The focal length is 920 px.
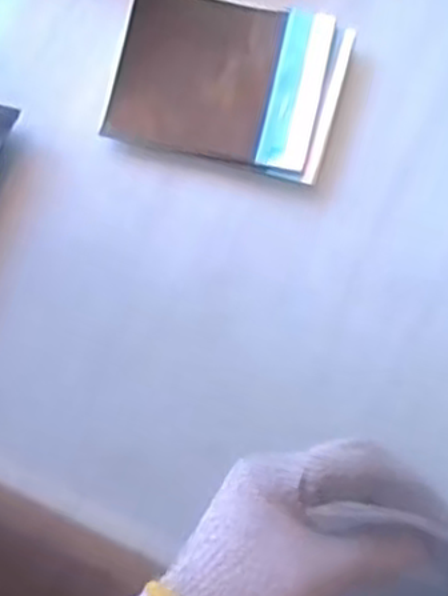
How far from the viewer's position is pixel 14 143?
1.853 feet

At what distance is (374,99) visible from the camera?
553 millimetres

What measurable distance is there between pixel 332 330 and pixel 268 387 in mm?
49

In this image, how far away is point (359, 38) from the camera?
566mm

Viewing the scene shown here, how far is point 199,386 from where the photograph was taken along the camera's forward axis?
0.524 meters

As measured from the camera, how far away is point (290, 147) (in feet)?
1.786

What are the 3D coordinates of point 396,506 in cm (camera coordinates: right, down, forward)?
(7.1, 8.6, 37.2)

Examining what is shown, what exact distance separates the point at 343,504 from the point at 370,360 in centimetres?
15.7

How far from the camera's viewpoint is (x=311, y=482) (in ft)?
1.243

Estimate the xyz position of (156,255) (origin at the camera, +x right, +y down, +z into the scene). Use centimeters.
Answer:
(-3.9, -2.5, 54.6)

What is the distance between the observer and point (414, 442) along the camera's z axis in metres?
0.503

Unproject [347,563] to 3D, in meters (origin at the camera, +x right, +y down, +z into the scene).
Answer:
(0.050, 0.107, 0.363)

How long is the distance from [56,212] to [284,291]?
143 mm

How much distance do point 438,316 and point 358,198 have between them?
3.36 inches

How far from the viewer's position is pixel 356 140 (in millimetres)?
549

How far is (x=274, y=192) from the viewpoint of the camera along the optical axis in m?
0.547

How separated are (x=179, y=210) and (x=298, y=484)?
222 millimetres

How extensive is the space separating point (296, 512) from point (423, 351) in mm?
174
